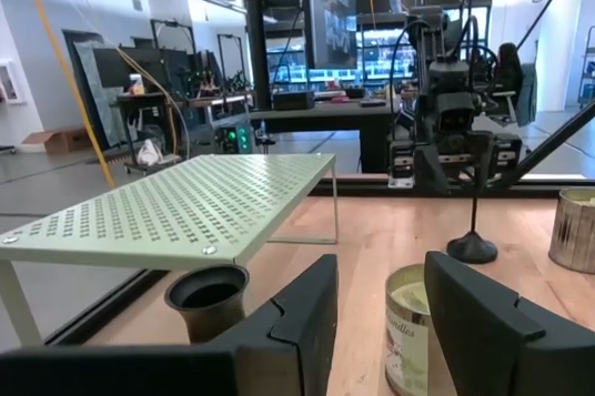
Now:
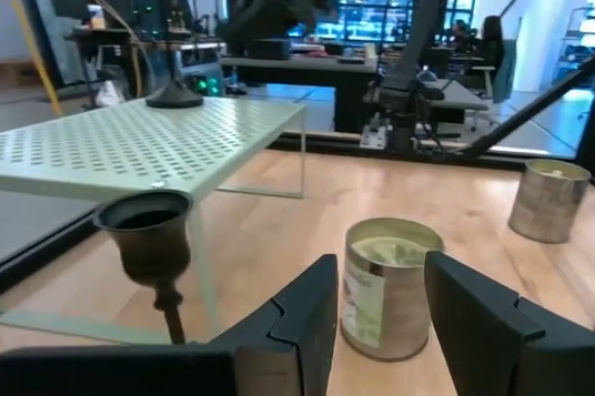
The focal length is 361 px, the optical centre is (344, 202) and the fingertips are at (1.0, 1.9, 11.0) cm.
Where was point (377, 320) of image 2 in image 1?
[424, 370]
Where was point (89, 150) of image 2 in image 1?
[144, 219]
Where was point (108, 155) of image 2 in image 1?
[161, 223]
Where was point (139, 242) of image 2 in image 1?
[204, 318]
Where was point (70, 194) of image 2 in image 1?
[132, 264]
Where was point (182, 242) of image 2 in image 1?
[241, 312]
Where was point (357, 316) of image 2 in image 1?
[403, 366]
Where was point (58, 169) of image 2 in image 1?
[120, 240]
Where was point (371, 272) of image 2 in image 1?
[413, 321]
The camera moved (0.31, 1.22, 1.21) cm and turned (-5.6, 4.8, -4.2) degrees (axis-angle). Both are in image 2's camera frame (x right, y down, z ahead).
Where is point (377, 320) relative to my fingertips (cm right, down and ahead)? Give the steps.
In image 1: (424, 370)
Lens distortion: small, but the parallax is too slight for a reliable depth
Estimated depth ~ 25.4 cm
Right of the camera = (x - centre x) * depth / focal length = (377 - 344) * 25.4 / 361 = 2.3 cm
Down from the camera = (y - centre y) * depth / focal length = (320 - 202) * 25.4 / 361 = 8.3 cm
From the fingertips = (right, down, depth) - fingertips = (2.3, 8.3, 25.4) - (1.0, 1.9, 11.0) = (1.3, 6.4, 14.4) cm
If I closed now, would that point be between the fingertips? no
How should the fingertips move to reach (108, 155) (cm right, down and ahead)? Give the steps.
In image 1: (161, 223)
Lens distortion: small
Corrected for the turn = (161, 223) rotated by (5.6, -4.8, 4.2) degrees = (121, 173)
Disparity in y = 173 - 155 = 18 px
Pixels from centre = 173 - 202 = -29 px
Depth = (focal length * move down - pixels from centre * move ahead) / disparity = (361 * 1.22 - (-29) * 1.21) / 18 = (440.42 - (-35.09)) / 18 = 475.51 / 18 = 26.4 cm
Right of the camera ~ -17.5 cm
Down from the camera ~ -3.4 cm
From the fingertips = (right, down, depth) - fingertips = (-17.5, -3.4, 26.4) - (1.0, 1.9, 11.0) = (-18.5, -5.3, 15.4) cm
If I closed now, would that point be between the fingertips? no
